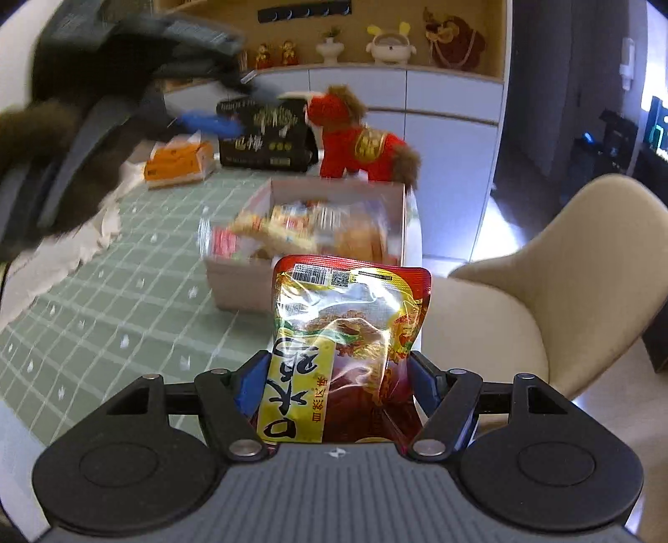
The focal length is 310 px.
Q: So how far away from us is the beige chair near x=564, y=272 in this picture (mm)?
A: approximately 594 mm
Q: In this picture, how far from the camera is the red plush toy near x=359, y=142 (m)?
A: approximately 0.486 m
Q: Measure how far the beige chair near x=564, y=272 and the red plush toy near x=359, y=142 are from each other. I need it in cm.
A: approximately 55.1 cm
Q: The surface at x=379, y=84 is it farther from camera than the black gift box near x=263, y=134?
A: yes
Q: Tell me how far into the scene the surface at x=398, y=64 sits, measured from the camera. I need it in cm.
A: approximately 106.4 cm
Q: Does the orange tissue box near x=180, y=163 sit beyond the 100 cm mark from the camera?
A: no
